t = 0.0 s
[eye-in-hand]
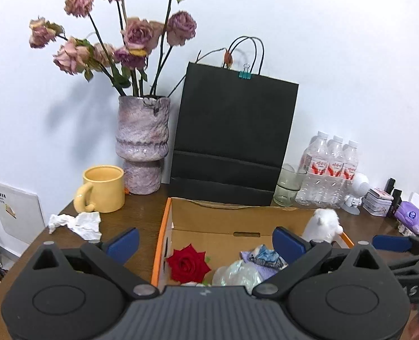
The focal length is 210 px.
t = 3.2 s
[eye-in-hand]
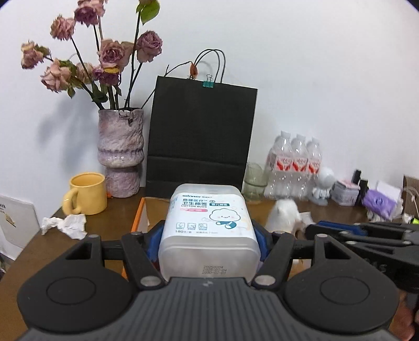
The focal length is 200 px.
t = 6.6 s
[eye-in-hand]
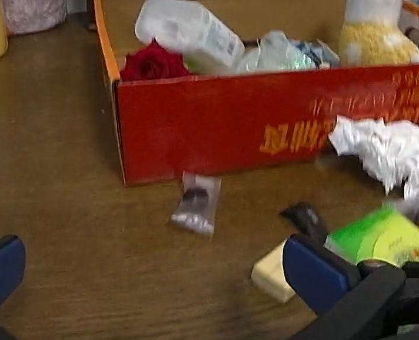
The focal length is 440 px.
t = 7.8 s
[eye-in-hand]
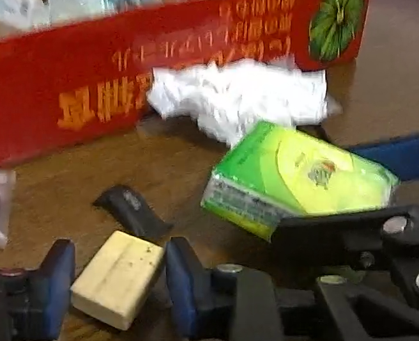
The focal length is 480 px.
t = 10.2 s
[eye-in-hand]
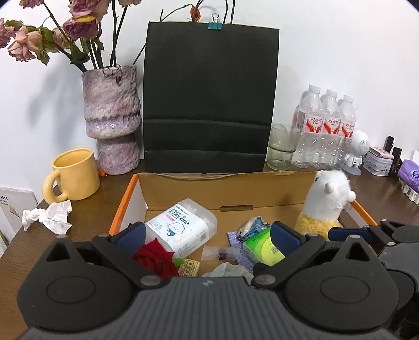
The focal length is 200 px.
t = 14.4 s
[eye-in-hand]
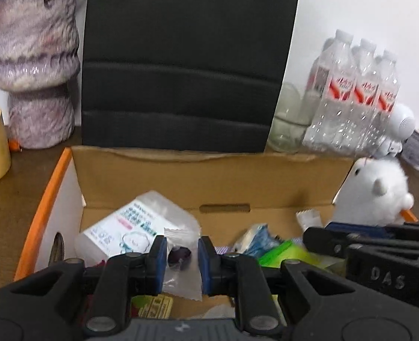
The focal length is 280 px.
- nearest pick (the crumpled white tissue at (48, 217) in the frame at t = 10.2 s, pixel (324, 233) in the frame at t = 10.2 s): pixel (324, 233) in the frame at t = 10.2 s
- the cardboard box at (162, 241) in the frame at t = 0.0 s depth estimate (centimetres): 26.3
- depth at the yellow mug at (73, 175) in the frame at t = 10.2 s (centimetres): 30.6
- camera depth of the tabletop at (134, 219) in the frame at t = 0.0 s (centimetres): 41.8
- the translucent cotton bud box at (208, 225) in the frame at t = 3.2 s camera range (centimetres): 11.8
